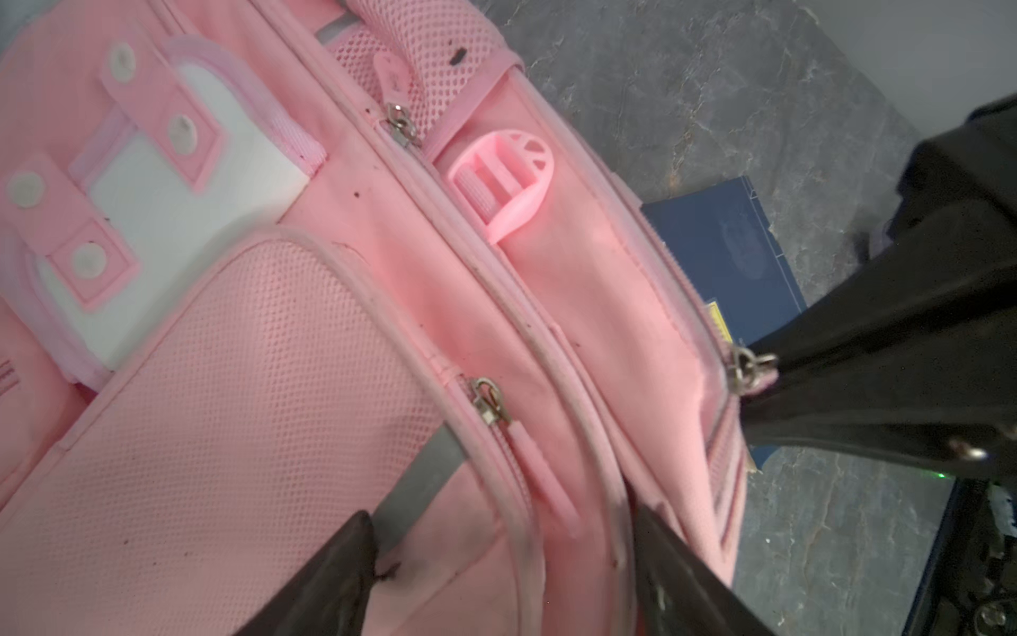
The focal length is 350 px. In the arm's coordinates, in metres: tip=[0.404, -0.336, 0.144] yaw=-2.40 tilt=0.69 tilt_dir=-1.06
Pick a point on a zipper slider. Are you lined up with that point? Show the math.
Zipper slider: pixel (489, 400)
Spot straight below the gripper: (502, 528)
Offset right in the picture ≈ -0.004 m
Offset up in the picture ≈ 0.031 m
Picture right, in the arm's axes = (cos(yaw), sin(yaw)) = (cos(-2.40), sin(-2.40)) = (-0.737, -0.675)
Picture up, in the arm's axes = (-sin(yaw), cos(yaw)) = (0.675, -0.737)
Move = offset right * picture right + offset up * picture up = -0.004 * (-0.737, -0.675) + 0.031 * (0.675, -0.737) = (0.024, -0.020) m
Goal = tip + move = (0.404, -0.336) + (0.024, -0.020) = (0.428, -0.356) m
Length of the move = sqrt(0.024^2 + (-0.020)^2) = 0.031 m
Lined up (within 0.02 m)? 0.031 >= 0.02, so no
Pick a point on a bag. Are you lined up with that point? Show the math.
Bag: pixel (347, 299)
Spot straight below the gripper: (502, 528)
Offset right in the picture ≈ -0.045 m
Offset up in the picture ≈ 0.059 m
Picture right, in the arm's axes = (cos(yaw), sin(yaw)) = (cos(-2.40), sin(-2.40)) = (-0.737, -0.675)
Picture up, in the arm's axes = (-sin(yaw), cos(yaw)) = (0.675, -0.737)
Move = offset right * picture right + offset up * picture up = -0.045 * (-0.737, -0.675) + 0.059 * (0.675, -0.737) = (0.073, -0.013) m
Goal = tip + move = (0.404, -0.336) + (0.073, -0.013) = (0.477, -0.349) m
Length of the move = sqrt(0.073^2 + (-0.013)^2) = 0.074 m
Lined up (within 0.02 m)? 0.074 >= 0.02, so no
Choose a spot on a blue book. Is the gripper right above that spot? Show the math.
Blue book: pixel (711, 226)
Spot straight below the gripper: (502, 528)
Offset right in the picture ≈ 0.188 m
Offset up in the picture ≈ 0.155 m
Picture right, in the arm's axes = (cos(yaw), sin(yaw)) = (cos(-2.40), sin(-2.40)) = (-0.737, -0.675)
Picture up, in the arm's axes = (-sin(yaw), cos(yaw)) = (0.675, -0.737)
Move = offset right * picture right + offset up * picture up = 0.188 * (-0.737, -0.675) + 0.155 * (0.675, -0.737) = (-0.034, -0.241) m
Goal = tip + move = (0.404, -0.336) + (-0.034, -0.241) = (0.370, -0.577) m
Length of the move = sqrt((-0.034)^2 + (-0.241)^2) = 0.243 m
Lined up (within 0.02 m)? 0.243 >= 0.02, so no
